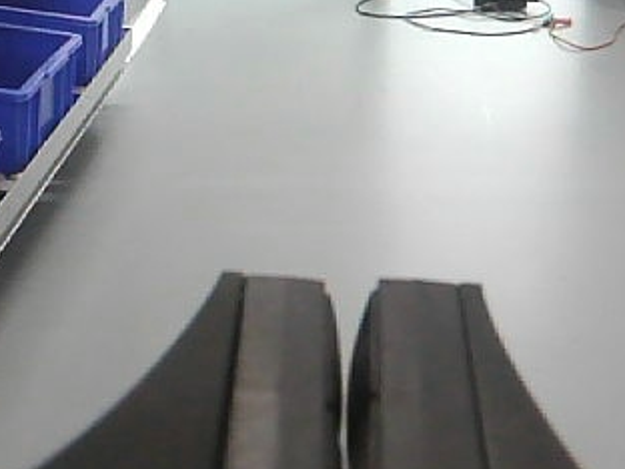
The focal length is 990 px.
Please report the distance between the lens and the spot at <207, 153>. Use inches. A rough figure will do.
That's 93 in.
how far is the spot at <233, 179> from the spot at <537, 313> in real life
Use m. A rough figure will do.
0.80 m
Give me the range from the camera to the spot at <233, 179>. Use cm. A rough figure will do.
Maybe 223 cm.
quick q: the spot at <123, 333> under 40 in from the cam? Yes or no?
no
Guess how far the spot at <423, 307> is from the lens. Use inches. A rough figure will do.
It's roughly 5 in from the lens.
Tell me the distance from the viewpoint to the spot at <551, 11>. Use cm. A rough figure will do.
Roughly 328 cm.
